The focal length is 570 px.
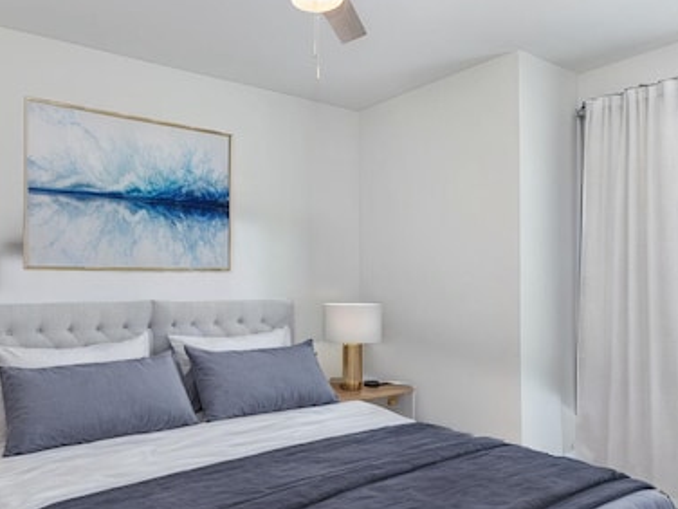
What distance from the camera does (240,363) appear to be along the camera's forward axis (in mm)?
3018

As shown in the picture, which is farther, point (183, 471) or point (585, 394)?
point (585, 394)

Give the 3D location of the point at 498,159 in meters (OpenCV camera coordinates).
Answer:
(0.94, -0.56, 3.56)

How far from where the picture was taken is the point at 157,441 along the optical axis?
7.90 feet

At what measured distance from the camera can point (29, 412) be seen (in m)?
2.28

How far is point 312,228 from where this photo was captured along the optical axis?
13.9ft

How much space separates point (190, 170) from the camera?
141 inches

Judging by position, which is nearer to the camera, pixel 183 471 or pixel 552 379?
pixel 183 471

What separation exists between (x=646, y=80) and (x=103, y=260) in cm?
334

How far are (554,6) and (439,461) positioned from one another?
226 cm

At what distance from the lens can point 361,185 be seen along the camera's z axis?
4.53m

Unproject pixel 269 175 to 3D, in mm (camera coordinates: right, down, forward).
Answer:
(-502, -549, 4024)

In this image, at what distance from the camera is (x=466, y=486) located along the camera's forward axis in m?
1.93

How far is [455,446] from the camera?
7.76ft

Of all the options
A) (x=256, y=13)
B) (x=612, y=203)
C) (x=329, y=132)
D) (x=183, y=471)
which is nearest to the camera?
(x=183, y=471)

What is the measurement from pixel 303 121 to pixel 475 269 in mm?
1647

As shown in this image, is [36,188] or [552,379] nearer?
[36,188]

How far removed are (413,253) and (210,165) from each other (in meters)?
1.53

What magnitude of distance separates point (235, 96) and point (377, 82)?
38.1 inches

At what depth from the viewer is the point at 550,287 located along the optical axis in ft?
12.1

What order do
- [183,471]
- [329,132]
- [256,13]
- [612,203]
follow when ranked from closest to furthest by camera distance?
[183,471] → [256,13] → [612,203] → [329,132]

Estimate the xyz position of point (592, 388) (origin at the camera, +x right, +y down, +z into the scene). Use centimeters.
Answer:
(155, 84, 363)

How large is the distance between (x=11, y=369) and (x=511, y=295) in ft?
8.88
